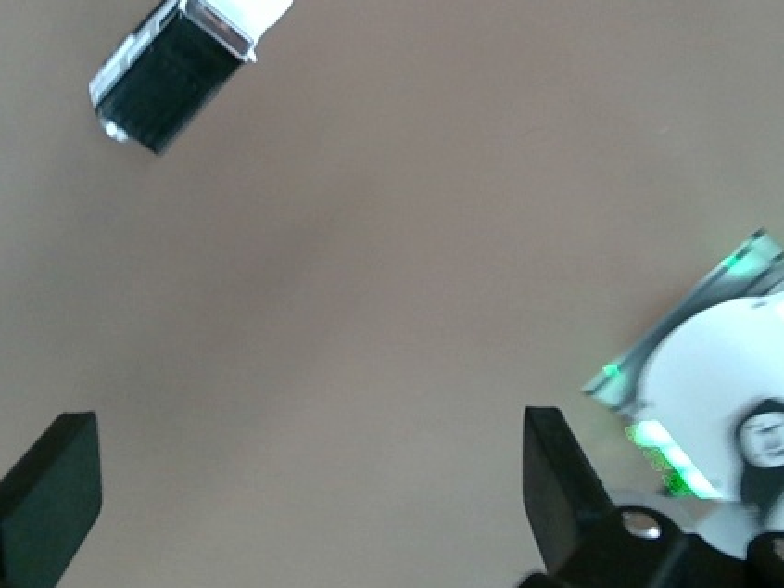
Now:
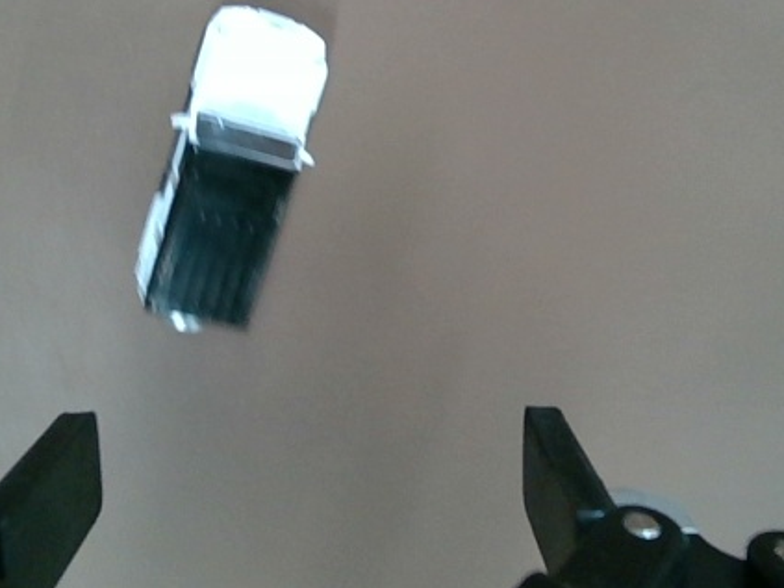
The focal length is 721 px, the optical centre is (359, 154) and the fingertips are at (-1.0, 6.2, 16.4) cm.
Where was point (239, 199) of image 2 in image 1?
[196, 64]
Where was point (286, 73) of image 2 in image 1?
out of view
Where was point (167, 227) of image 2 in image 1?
[136, 61]
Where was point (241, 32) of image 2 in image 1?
out of view
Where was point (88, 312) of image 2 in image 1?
[39, 96]
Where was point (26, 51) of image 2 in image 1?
out of view
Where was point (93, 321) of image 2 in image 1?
[41, 104]
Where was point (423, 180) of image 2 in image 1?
[327, 106]
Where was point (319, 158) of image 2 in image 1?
[261, 58]
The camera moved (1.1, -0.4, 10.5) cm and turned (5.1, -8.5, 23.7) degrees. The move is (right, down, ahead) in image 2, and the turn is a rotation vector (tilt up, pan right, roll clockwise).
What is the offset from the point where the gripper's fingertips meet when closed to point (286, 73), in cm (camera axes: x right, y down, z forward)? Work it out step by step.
In image 1: out of view, so can't triangulate
Depth by eye: about 29.1 cm
Right of the camera = (x - centre x) * depth / focal length = (286 - 359) * 29.1 / 721 = -2.9 cm
Down from the camera = (y - centre y) * depth / focal length = (73 - 154) * 29.1 / 721 = -3.3 cm
From the fingertips = (right, down, depth) - fingertips = (-2.9, -3.3, 29.1) - (-1.0, 6.2, 16.4) = (-1.9, -9.5, 12.7) cm
Between the fingers? no
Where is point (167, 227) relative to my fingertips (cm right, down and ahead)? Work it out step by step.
In image 1: (136, 61)
Lens distortion: small
Corrected for the turn = (136, 61) rotated by (-5.1, 8.5, -23.7) degrees = (242, 198)
Parallax in x = 242 - 167 = 75 px
Pixels from centre = 242 - 359 = -117 px
Depth = (focal length * move right - pixels from centre * move ahead) / parallax = (721 * 1.1 - (-117) * 10.5) / 75 = (793.1 - (-1228.5)) / 75 = 2021.6 / 75 = 27.0 cm
Right of the camera = (x - centre x) * depth / focal length = (167 - 359) * 27.0 / 721 = -7.2 cm
Down from the camera = (y - centre y) * depth / focal length = (227 - 154) * 27.0 / 721 = 2.7 cm
From the fingertips = (right, down, depth) - fingertips = (-7.2, 2.7, 27.0) - (-1.0, 6.2, 16.4) = (-6.2, -3.5, 10.6) cm
Between the fingers? no
